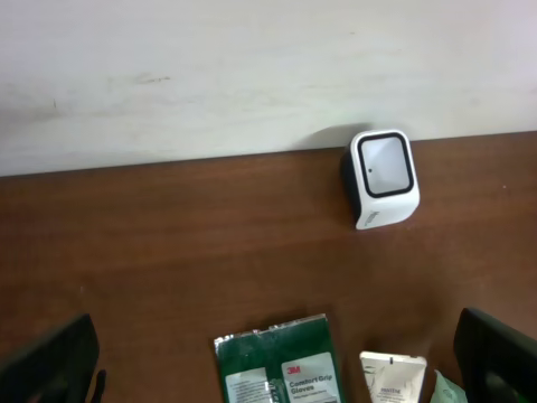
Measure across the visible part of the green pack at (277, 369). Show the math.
Physical size ≈ 14.3 cm
Opposite edges: (220, 382), (336, 357)
Size in the image = √((336 - 220)² + (382 - 357)²) = 119 px
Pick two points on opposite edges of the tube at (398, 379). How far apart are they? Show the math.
Physical size ≈ 6.6 cm
Opposite edges: (364, 376), (422, 382)
Size in the image = √((422 - 364)² + (382 - 376)²) = 58 px
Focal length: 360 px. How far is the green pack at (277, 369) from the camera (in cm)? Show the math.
Distance = focal length · physical size / size in the image = 360 · 14.3 / 119 = 43.3 cm
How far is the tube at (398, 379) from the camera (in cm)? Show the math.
Distance = focal length · physical size / size in the image = 360 · 6.6 / 58 = 41.0 cm
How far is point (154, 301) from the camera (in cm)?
46.7
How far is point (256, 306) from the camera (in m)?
0.481
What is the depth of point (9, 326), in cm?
43.5
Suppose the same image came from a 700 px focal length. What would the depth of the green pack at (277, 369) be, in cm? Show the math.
Distance = focal length · physical size / size in the image = 700 · 14.3 / 119 = 84.1 cm
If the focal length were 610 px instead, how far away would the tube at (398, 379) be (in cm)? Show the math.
Distance = focal length · physical size / size in the image = 610 · 6.6 / 58 = 69.4 cm
